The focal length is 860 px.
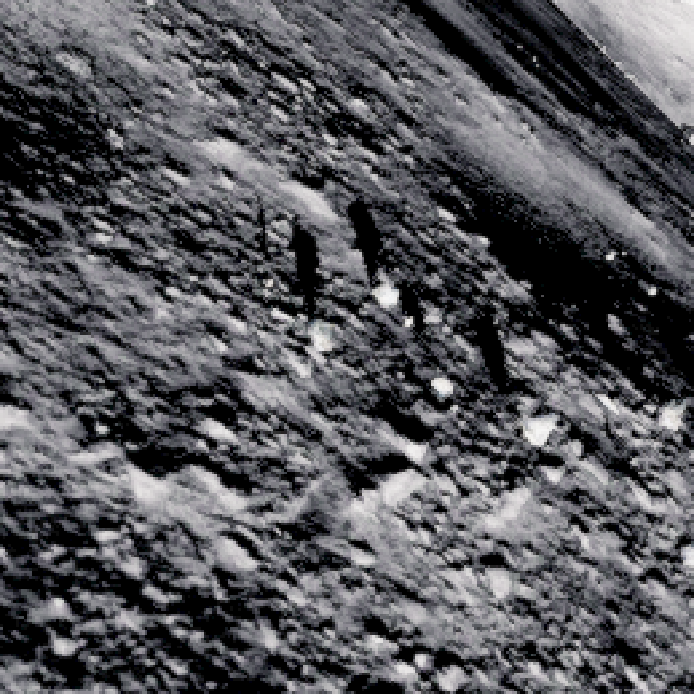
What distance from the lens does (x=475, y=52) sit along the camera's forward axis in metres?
2.80

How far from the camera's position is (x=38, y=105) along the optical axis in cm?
106

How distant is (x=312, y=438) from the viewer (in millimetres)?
988

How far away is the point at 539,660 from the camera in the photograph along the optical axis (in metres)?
1.00

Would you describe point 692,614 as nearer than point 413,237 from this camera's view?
Yes

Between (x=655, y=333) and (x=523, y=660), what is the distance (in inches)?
50.6

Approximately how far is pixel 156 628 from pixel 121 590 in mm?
44

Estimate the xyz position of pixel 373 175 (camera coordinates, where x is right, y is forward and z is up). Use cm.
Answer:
(4, 160, 30)

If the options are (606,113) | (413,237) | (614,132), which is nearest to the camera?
(413,237)

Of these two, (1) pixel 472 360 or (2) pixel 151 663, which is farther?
(1) pixel 472 360

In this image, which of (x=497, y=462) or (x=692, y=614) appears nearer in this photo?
(x=497, y=462)

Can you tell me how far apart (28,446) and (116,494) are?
0.09 metres

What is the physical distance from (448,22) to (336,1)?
2.75 feet

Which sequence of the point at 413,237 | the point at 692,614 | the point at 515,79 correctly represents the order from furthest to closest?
the point at 515,79, the point at 413,237, the point at 692,614

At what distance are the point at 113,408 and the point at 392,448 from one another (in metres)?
0.39

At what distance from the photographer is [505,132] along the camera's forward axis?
234 centimetres

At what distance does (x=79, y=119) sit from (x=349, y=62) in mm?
918

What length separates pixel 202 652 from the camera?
0.71 metres

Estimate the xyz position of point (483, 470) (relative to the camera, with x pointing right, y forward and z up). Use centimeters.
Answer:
(18, 119, -18)

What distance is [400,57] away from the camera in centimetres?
216

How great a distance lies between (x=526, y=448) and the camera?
132cm

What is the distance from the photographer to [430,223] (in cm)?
163

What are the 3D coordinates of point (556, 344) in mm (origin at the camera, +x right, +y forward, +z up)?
(382, 1658, -6)
